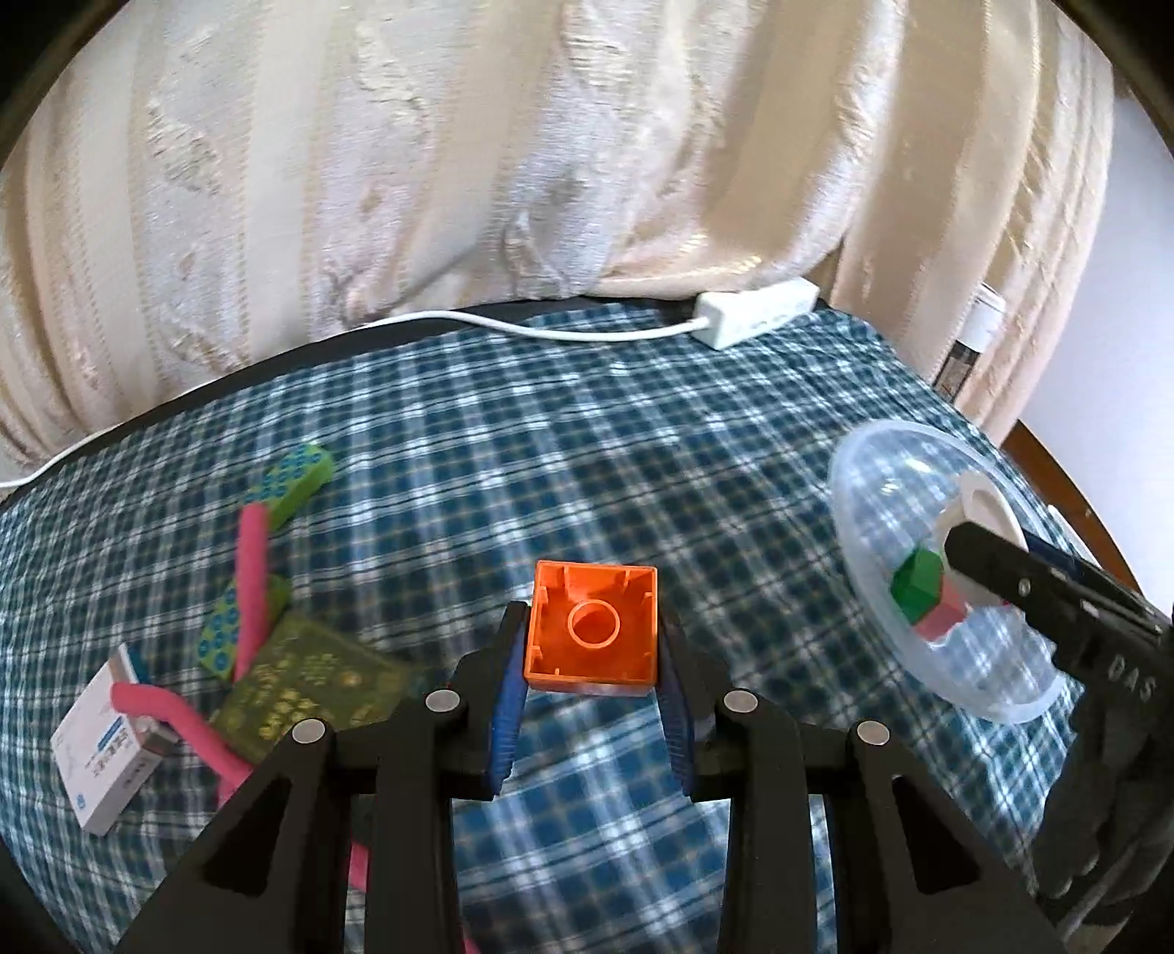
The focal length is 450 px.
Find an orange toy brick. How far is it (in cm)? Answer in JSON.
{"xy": [591, 626], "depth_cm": 10.7}
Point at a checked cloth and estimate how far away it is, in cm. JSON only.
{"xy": [588, 441], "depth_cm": 27.8}
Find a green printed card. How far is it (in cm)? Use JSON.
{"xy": [316, 679], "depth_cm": 13.4}
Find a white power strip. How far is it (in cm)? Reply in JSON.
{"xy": [756, 309], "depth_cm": 36.7}
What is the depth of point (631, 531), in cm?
23.4
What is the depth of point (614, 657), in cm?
10.3
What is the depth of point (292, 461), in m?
0.23
